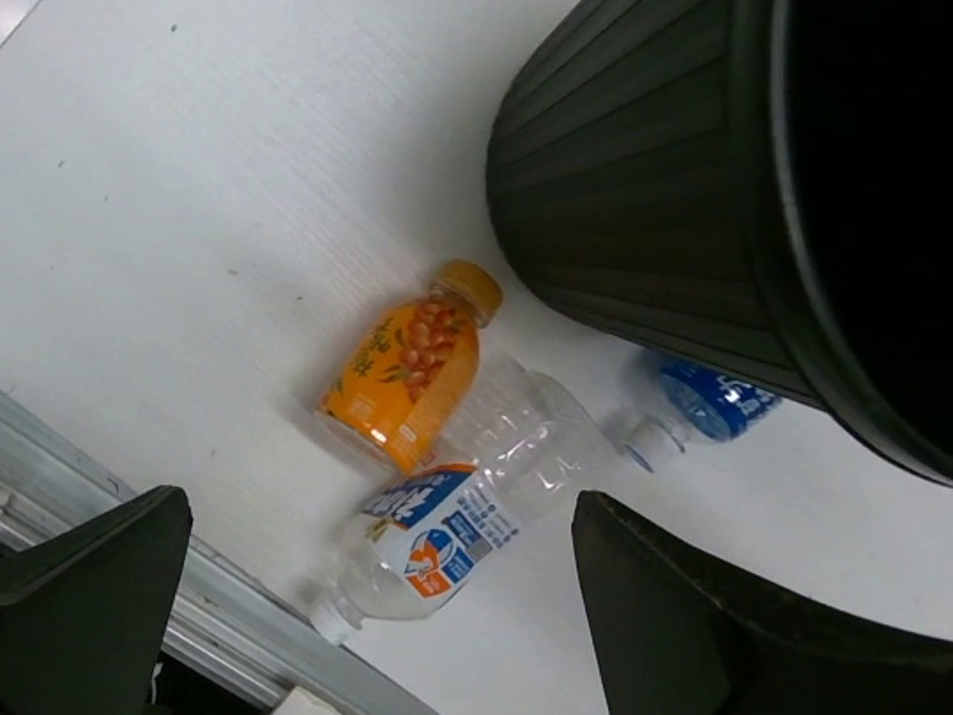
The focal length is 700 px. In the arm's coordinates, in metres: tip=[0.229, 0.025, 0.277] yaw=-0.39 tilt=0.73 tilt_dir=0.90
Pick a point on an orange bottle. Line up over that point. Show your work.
Orange bottle: at (407, 367)
Spot straight below the gripper: (288, 368)
Error right in the picture: about 0.056 m
Error up in the picture: about 0.006 m
Picture right, in the arm's axes = (cos(yaw), sin(yaw)) = (cos(-0.39), sin(-0.39)) = (0.925, -0.380)
Picture up, in the arm's axes = (-sin(yaw), cos(yaw)) = (0.380, 0.925)
Move = error right * picture right + error up * picture up = 0.056 * (0.925, -0.380) + 0.006 * (0.380, 0.925) = (0.054, -0.016) m
New position = tip + move = (0.229, 0.025) + (0.054, -0.016) = (0.283, 0.009) m
Distance to move = sqrt(0.054^2 + (-0.016)^2) = 0.056 m
Lined up before the move (within 0.02 m)? 0.056 >= 0.02, so no
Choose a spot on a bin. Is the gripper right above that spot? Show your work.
Bin: at (628, 190)
Spot straight below the gripper: (288, 368)
Error right in the picture: about 0.103 m
Error up in the picture: about 0.078 m
Picture right, in the arm's axes = (cos(yaw), sin(yaw)) = (cos(-0.39), sin(-0.39)) = (0.925, -0.380)
Picture up, in the arm's axes = (-sin(yaw), cos(yaw)) = (0.380, 0.925)
Move = error right * picture right + error up * picture up = 0.103 * (0.925, -0.380) + 0.078 * (0.380, 0.925) = (0.125, 0.033) m
New position = tip + move = (0.229, 0.025) + (0.125, 0.033) = (0.354, 0.058) m
Distance to move = sqrt(0.125^2 + 0.033^2) = 0.129 m
Lined up (within 0.02 m)? 0.129 >= 0.02, so no
